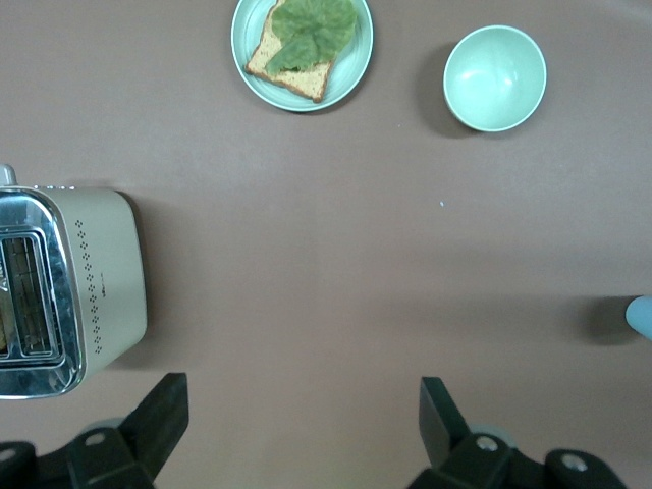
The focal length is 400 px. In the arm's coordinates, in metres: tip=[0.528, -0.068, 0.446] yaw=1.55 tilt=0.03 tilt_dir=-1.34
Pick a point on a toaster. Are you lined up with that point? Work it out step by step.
Toaster: at (67, 290)
Where the gripper would land: (332, 260)
Offset right in the image ~ -0.302 m
Offset up in the image ~ -0.009 m
Image right, in the arm's axes = (cos(yaw), sin(yaw)) = (cos(1.55), sin(1.55)) = (0.021, 1.000)
Image up, in the arm's axes = (-sin(yaw), cos(yaw)) = (-1.000, 0.021)
Move = offset right * image right + offset up * image up = -0.302 * (0.021, 1.000) + (-0.009) * (-1.000, 0.021) = (0.003, -0.302) m
Goal = tip + move = (0.528, -0.068) + (0.003, -0.302) = (0.531, -0.370) m
Distance to move = sqrt(0.003**2 + (-0.302)**2) = 0.302 m
Lined up (within 0.02 m)? 0.302 >= 0.02, so no
